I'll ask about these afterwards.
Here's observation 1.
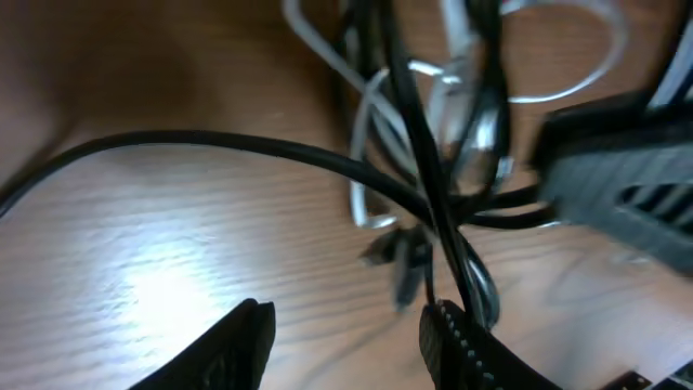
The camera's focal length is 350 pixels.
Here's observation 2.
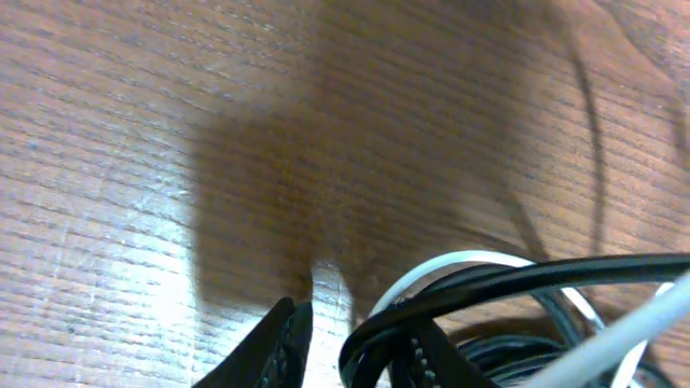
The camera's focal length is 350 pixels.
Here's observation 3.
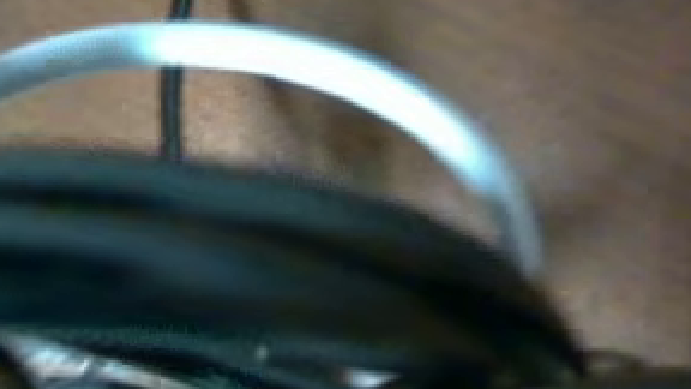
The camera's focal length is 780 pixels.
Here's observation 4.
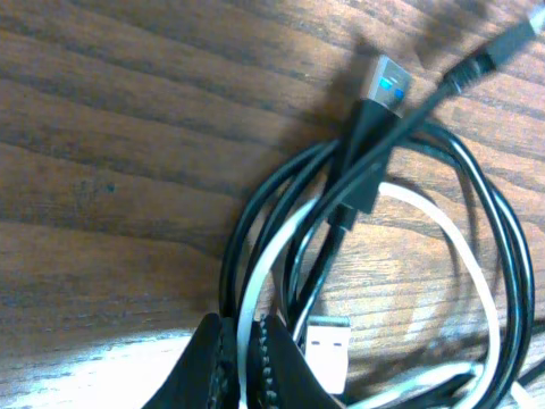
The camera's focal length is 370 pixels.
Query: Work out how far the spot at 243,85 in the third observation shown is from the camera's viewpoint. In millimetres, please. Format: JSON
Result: {"result_mm": 170}
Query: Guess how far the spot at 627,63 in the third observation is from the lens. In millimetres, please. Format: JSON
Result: {"result_mm": 154}
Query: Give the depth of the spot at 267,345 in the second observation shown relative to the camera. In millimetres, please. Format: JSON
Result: {"result_mm": 67}
